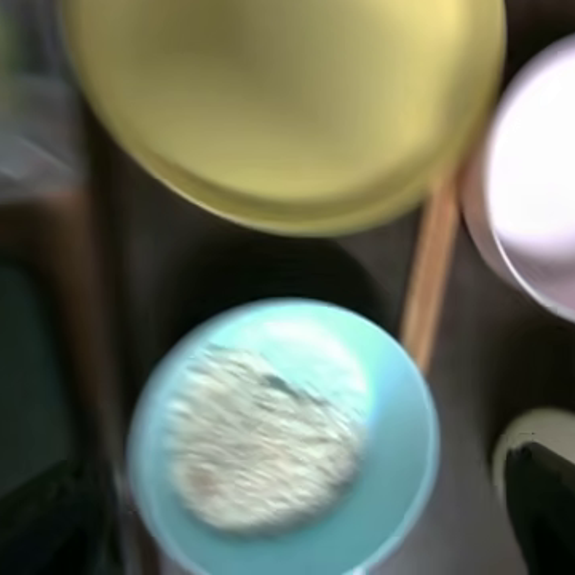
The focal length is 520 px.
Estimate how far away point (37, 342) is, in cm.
22.9
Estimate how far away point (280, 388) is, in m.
0.25
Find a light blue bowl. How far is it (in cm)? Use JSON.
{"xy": [350, 537], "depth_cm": 23.3}
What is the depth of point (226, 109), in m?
0.23
